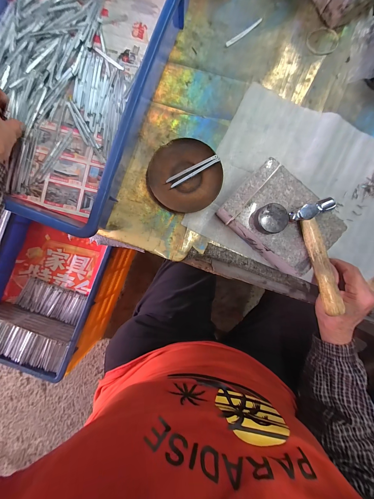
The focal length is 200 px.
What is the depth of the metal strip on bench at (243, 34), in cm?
32.5
